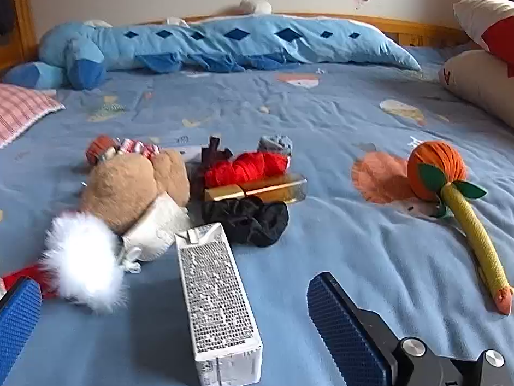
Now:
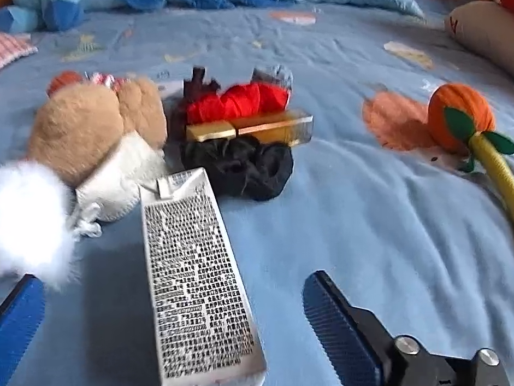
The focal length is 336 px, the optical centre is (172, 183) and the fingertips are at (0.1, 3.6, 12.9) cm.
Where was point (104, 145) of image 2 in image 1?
[143, 203]
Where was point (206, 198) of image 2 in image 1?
[222, 243]
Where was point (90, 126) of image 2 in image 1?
[134, 188]
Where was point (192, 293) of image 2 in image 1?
[213, 302]
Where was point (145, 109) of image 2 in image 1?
[173, 174]
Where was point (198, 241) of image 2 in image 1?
[217, 271]
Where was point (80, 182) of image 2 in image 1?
[124, 231]
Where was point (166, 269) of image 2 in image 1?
[196, 288]
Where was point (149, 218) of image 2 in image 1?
[183, 256]
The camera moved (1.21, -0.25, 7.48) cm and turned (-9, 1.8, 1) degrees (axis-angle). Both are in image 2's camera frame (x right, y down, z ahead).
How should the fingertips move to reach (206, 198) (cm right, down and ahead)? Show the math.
In image 1: (222, 243)
Lens distortion: small
Corrected for the turn = (222, 243) rotated by (9, -1.8, -1) degrees = (211, 189)
Parallax in y = 189 - 198 = -9 px, too small to triangulate
Depth ≈ 16.3 cm
Right of the camera = (x - centre x) × depth / focal length = (206 - 172) × 16.3 / 336 = 1.6 cm
Down from the camera = (y - centre y) × depth / focal length = (198 - 183) × 16.3 / 336 = 0.7 cm
From the fingertips = (right, down, depth) - fingertips = (1.6, 0.7, 16.3) - (0.1, 3.6, 12.9) = (1.5, -2.9, 3.4) cm
Is that point where the fingertips would close? no
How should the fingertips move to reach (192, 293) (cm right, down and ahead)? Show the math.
In image 1: (213, 302)
Lens distortion: too large to triangulate
Depth ≈ 12.5 cm
Right of the camera = (x - centre x) × depth / focal length = (192 - 172) × 12.5 / 336 = 0.7 cm
Down from the camera = (y - centre y) × depth / focal length = (293 - 183) × 12.5 / 336 = 4.1 cm
From the fingertips = (right, down, depth) - fingertips = (0.7, 4.1, 12.5) - (0.1, 3.6, 12.9) = (0.6, 0.5, -0.4) cm
Is that point where the fingertips would close? yes
